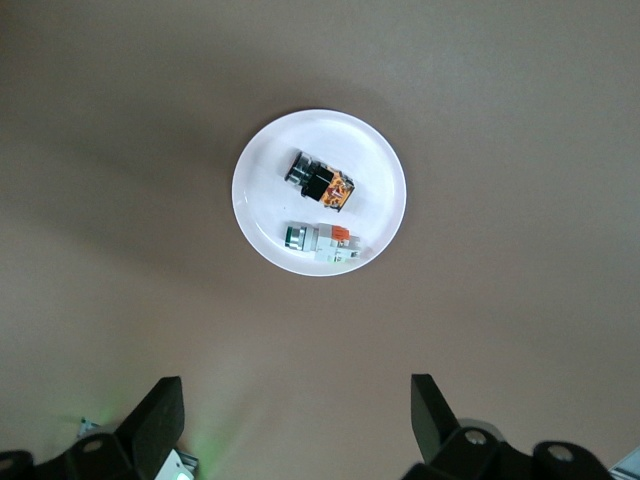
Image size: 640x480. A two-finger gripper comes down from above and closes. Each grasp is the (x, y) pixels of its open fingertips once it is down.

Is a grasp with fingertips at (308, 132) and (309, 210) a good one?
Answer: Yes

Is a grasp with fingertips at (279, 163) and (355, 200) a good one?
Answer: Yes

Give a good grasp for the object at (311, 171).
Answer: [[306, 202], [333, 156]]

